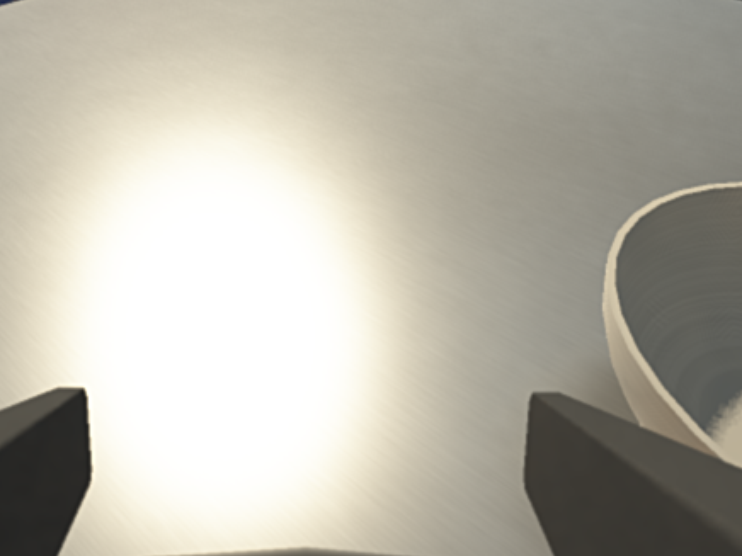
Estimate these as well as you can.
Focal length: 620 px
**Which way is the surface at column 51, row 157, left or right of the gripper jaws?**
I'd say left.

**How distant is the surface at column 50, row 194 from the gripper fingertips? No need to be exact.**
The surface at column 50, row 194 is 34 centimeters away.

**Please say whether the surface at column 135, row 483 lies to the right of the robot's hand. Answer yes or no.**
No.

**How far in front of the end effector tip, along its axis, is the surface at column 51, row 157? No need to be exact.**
33 centimeters forward.

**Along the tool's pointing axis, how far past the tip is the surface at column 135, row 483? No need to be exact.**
Looks like 13 centimeters.

